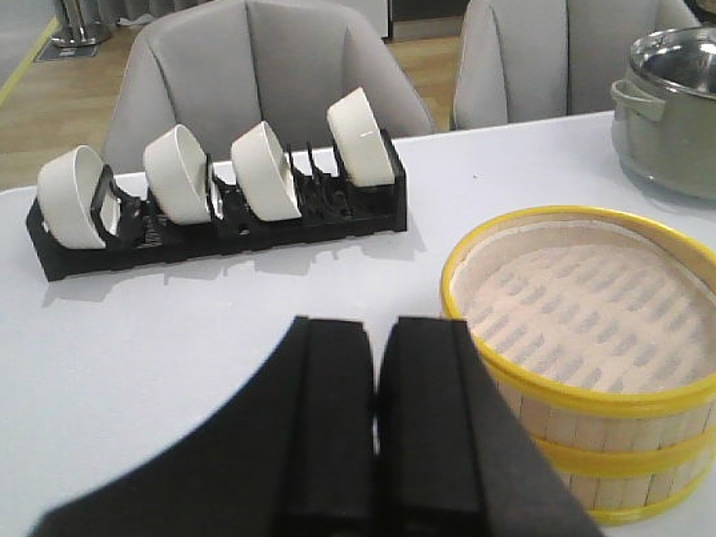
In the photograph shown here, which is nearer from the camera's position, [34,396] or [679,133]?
[34,396]

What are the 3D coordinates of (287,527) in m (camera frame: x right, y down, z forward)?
(-0.008, 0.028, 0.073)

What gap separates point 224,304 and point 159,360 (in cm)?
8.9

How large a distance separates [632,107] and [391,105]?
36.4 centimetres

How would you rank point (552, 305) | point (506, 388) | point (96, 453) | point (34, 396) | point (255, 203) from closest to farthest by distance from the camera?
1. point (506, 388)
2. point (552, 305)
3. point (96, 453)
4. point (34, 396)
5. point (255, 203)

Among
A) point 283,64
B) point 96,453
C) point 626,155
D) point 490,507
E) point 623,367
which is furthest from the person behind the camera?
point 283,64

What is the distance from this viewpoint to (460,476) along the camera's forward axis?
77 millimetres

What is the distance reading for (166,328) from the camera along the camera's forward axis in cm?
66.1

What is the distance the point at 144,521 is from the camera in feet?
0.21

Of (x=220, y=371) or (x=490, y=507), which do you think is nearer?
(x=490, y=507)

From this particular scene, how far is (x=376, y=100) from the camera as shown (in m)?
0.99

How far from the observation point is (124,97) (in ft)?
3.08

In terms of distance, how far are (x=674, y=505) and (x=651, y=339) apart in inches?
4.59

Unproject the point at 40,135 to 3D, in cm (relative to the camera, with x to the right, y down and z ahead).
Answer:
(-141.3, -59.7, 294.5)

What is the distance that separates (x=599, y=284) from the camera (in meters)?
0.53

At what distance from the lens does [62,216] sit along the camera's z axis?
68.5 cm

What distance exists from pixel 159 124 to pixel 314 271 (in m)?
0.40

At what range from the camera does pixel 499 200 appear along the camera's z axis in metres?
0.81

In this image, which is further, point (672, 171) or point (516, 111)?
point (516, 111)

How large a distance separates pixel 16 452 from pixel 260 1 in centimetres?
73.1

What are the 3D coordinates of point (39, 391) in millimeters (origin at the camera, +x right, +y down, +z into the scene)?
(-283, 108, 606)

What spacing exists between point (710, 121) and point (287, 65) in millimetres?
611

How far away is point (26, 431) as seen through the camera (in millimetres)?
573
